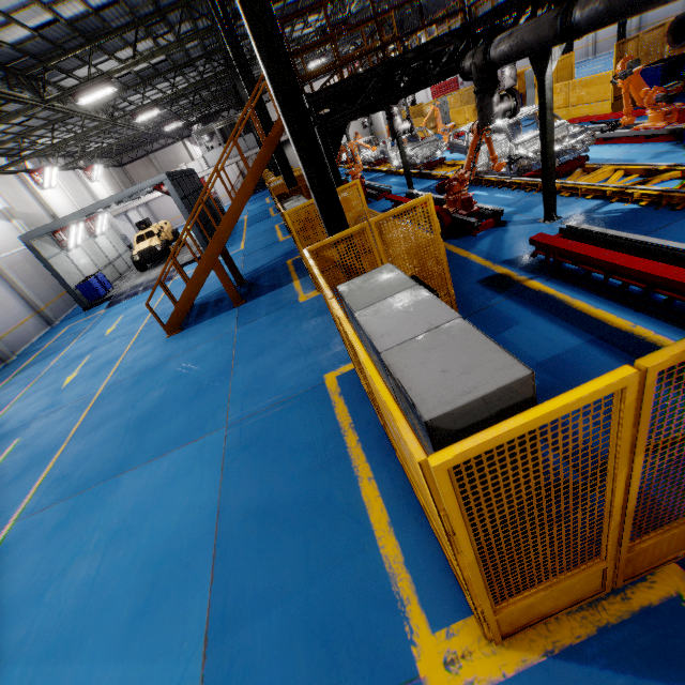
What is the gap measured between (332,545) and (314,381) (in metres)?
2.92

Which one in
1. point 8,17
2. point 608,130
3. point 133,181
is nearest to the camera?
point 608,130

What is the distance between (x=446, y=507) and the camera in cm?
160

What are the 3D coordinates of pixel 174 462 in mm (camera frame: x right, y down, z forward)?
(-2787, 2004, 5699)

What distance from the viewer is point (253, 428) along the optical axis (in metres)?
5.69

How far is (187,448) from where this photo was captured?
5.88 metres

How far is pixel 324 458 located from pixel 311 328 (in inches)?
148

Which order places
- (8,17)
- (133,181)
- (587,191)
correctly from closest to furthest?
(587,191) < (8,17) < (133,181)

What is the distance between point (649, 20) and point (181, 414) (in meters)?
41.3

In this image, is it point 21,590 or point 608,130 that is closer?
point 21,590

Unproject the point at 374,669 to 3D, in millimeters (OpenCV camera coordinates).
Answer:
(251, 2601, 2725)

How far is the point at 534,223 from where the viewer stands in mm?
8102

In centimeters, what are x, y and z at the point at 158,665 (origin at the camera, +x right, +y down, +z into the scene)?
(-177, 312, 331)

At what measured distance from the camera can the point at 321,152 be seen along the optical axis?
616 cm

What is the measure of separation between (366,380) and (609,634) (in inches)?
103

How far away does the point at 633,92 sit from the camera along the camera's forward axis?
9031 mm

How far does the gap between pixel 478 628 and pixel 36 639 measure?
196 inches

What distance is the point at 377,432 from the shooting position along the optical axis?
4.66m

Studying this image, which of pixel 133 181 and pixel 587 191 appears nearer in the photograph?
pixel 587 191

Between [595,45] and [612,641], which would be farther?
[595,45]

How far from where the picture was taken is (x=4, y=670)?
383 centimetres

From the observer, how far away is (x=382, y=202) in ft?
49.4

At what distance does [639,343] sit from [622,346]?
0.18 metres
